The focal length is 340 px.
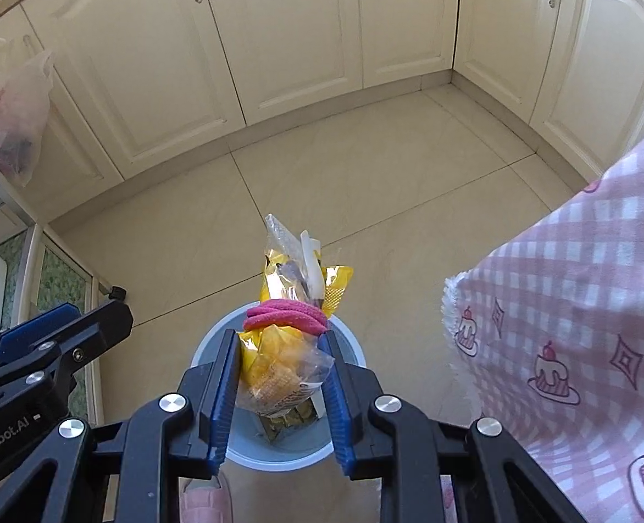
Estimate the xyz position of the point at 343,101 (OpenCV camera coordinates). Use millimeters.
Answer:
(86, -552, 1085)

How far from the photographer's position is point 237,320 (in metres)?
0.48

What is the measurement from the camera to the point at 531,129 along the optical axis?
0.95 m

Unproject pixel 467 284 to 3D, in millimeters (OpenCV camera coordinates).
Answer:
(158, 25, 341)

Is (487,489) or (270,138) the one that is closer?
(487,489)

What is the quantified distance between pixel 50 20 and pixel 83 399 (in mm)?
867

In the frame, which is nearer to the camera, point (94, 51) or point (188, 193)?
point (94, 51)

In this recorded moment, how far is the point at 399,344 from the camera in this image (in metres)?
0.71

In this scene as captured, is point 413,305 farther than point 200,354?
Yes

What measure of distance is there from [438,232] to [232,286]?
1.773 ft

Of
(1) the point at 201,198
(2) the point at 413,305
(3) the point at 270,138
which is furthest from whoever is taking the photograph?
(3) the point at 270,138

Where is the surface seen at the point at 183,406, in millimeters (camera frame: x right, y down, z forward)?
(-33, 36, 72)

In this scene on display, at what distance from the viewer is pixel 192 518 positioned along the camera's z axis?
0.47 meters

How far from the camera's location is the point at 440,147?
1011mm

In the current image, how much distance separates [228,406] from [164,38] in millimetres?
901

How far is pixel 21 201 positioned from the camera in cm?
45.8

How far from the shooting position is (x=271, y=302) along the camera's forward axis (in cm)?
13.0

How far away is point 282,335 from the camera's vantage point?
113mm

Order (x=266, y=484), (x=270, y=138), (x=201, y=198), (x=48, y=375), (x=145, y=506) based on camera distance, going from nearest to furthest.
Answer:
1. (x=145, y=506)
2. (x=48, y=375)
3. (x=266, y=484)
4. (x=201, y=198)
5. (x=270, y=138)

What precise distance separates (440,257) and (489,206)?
24.7 centimetres

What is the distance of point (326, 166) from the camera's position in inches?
39.04

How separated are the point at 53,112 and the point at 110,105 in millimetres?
170

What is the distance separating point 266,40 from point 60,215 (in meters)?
0.87
